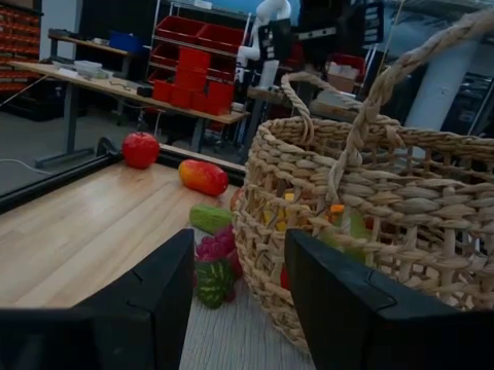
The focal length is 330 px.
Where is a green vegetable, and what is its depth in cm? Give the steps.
Position in the image: (214, 288)
Edges: (214, 261), (214, 308)
Size in the image = 308 − 261 = 47 px
Actual size ≈ 5.0 cm
Distance = focal length × actual size ÷ size in the image = 330 × 5.0 ÷ 47 = 35.1 cm
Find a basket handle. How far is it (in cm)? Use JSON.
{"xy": [403, 66], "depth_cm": 16.6}
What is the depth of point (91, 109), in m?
4.100
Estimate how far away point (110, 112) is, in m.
4.083
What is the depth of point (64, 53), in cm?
438.6
